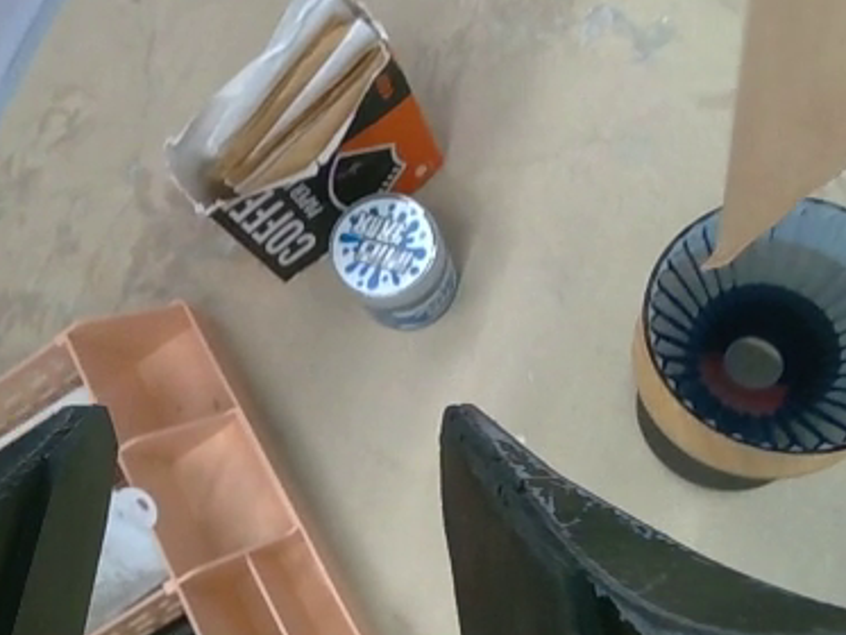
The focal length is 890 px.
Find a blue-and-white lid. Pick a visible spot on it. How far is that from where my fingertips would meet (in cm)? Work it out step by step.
Where the fingertips would meet: pixel (268, 426), depth ~ 14.8 cm
Blue-and-white lid: pixel (393, 259), depth ~ 50.0 cm
Forward = object depth - fingertip depth = 50.0 - 14.8 = 35.2 cm
Right of the fingertips ~ 5.1 cm
Down from the fingertips ~ -3.5 cm
Total distance = sqrt(forward**2 + right**2 + down**2) = sqrt(35.2**2 + 5.1**2 + (-3.5)**2) = 35.7 cm
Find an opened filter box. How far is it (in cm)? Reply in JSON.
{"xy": [307, 146], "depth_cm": 48.8}
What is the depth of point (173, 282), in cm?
61.9
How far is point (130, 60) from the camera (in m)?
0.691
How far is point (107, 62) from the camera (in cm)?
69.6
